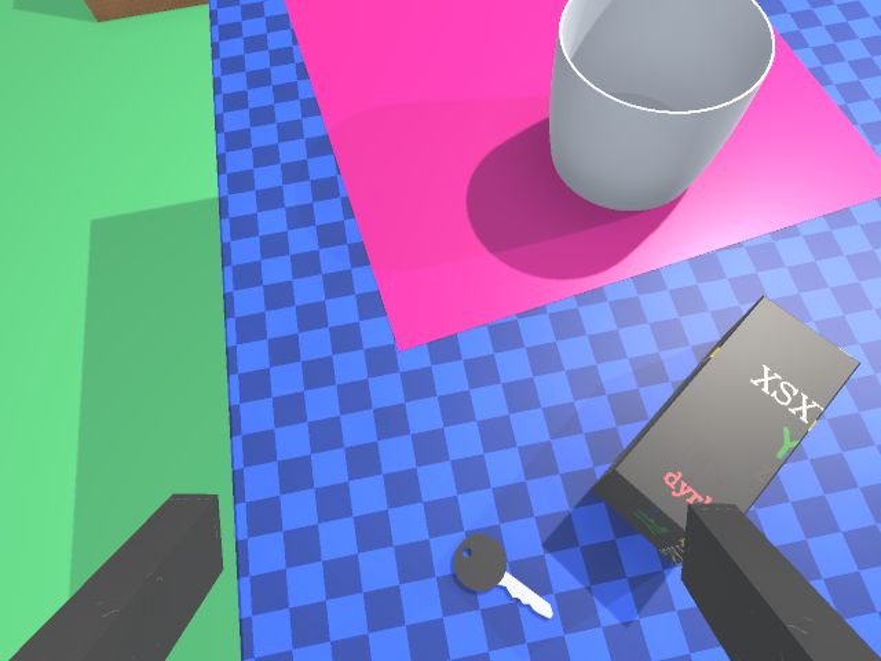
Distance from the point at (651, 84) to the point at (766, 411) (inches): 8.5 inches
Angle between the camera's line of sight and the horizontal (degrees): 66 degrees
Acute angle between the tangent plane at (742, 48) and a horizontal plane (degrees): 89 degrees
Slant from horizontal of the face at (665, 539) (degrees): 90 degrees
